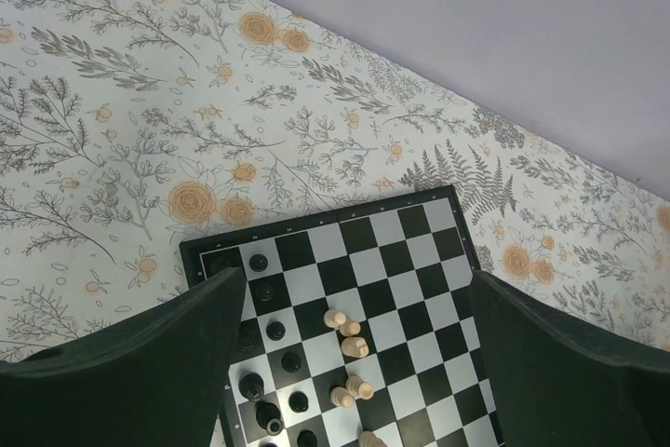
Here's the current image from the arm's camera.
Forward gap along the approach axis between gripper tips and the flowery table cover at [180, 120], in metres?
0.233 metres.
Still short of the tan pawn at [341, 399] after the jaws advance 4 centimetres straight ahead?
Nope.
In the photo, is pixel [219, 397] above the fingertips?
Nope.
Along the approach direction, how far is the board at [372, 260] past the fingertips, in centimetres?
14.5 centimetres.
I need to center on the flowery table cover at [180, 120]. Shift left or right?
Left.
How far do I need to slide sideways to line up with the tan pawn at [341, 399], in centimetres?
Left by 1.7 centimetres.
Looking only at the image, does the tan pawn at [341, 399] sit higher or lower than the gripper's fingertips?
Lower.
